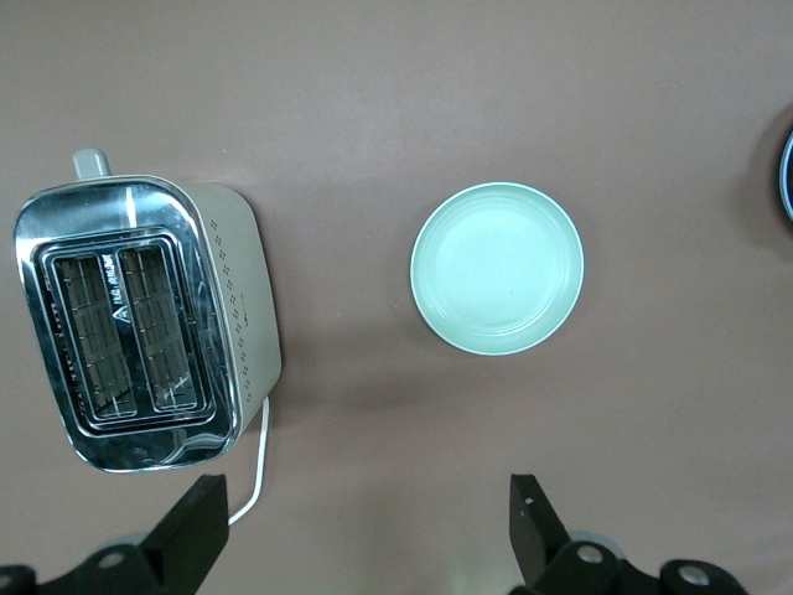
Question: Estimate depth: the plate at x=497, y=263.
Answer: 565 mm

Question: What is the depth gap between the gripper fingertips and the toaster at x=144, y=275, along the approach direction only?
Answer: 239 mm

Question: Looking at the image, does the toaster at x=144, y=275 sit to the right of the end effector?
Answer: no

